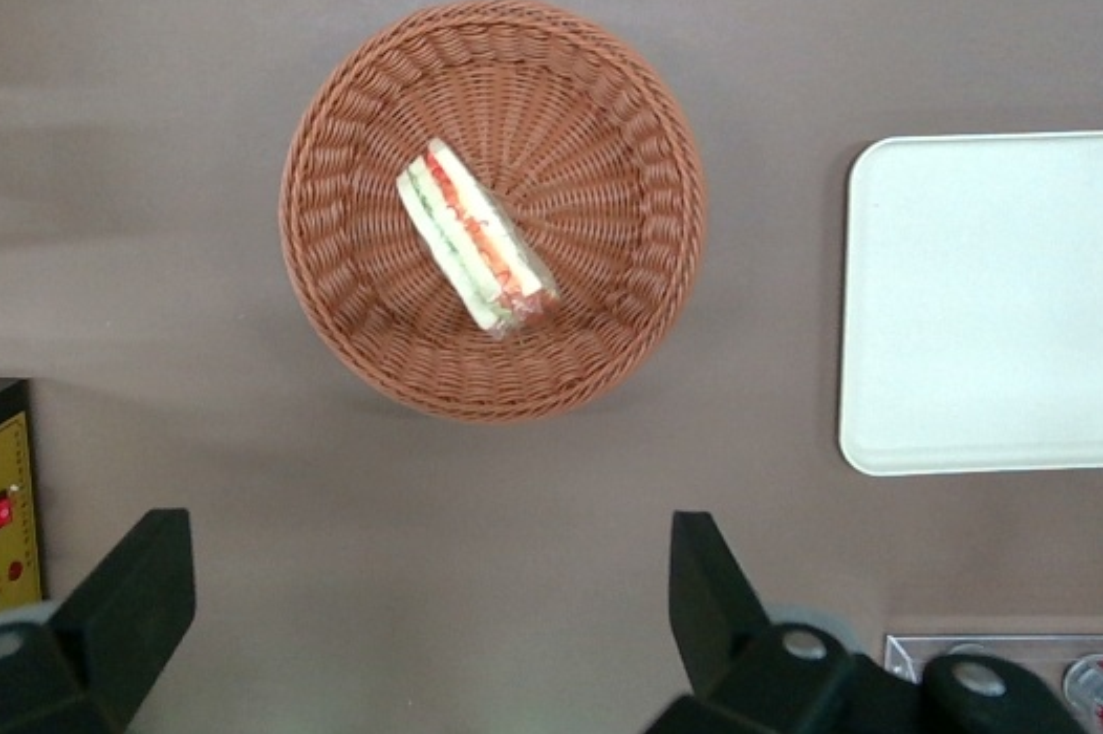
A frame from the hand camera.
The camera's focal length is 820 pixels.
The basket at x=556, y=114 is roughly 291 millimeters across.
